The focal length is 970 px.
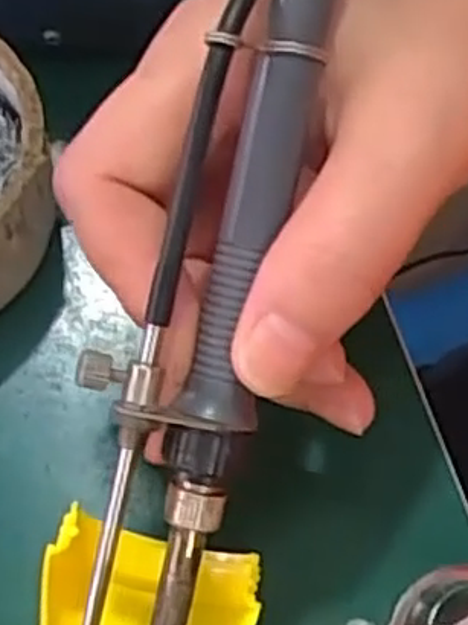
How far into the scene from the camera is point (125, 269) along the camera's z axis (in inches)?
8.03

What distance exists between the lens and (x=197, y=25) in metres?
0.210

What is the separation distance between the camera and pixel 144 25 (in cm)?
30.9

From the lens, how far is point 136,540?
0.825 feet

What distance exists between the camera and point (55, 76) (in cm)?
32.7

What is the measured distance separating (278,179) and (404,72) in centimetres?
3.6

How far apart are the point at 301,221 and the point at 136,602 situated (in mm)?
114

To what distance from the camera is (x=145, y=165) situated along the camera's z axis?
8.00 inches

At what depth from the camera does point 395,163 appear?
0.664ft

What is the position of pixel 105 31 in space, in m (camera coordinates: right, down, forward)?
(-0.041, -0.090, 0.311)

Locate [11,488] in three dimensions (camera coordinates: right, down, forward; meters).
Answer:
(-0.061, 0.049, 0.265)

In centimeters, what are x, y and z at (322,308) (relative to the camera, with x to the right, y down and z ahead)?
(1.8, -0.1, 19.4)

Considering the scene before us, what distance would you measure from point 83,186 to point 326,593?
0.418 ft

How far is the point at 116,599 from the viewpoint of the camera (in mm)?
247

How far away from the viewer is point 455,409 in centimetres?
40.9

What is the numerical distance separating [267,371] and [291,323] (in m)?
0.011
